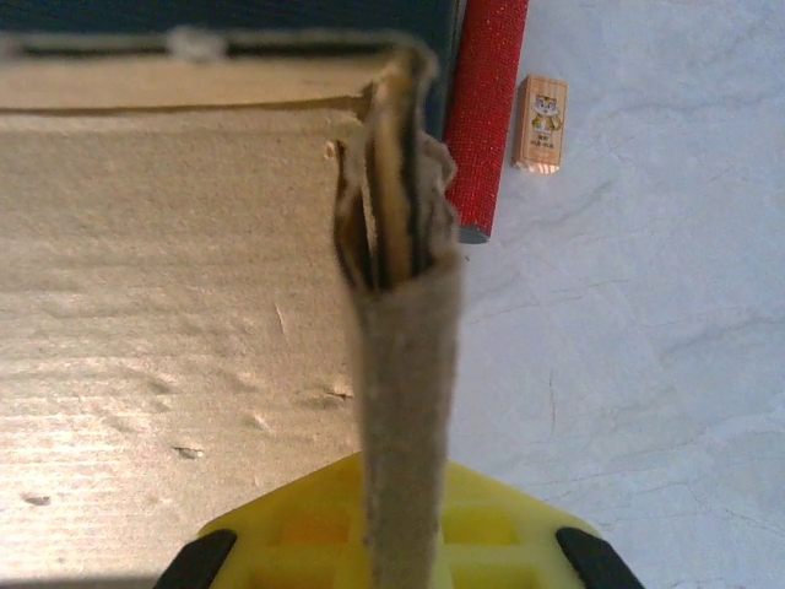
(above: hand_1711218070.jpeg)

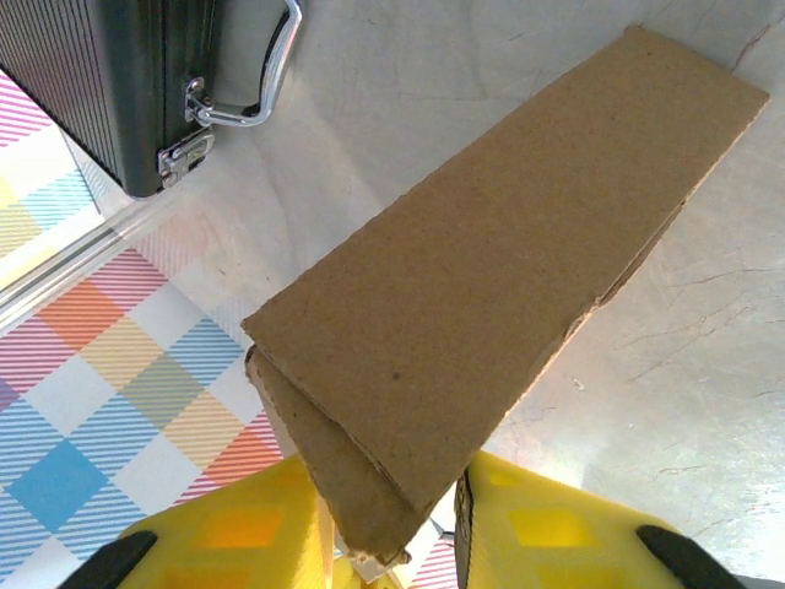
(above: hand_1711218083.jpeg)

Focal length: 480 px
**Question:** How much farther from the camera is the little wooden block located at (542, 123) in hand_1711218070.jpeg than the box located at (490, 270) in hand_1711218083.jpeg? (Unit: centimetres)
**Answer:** 22.2 cm

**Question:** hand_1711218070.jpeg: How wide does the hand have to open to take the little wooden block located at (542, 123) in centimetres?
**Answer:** 3.1 cm

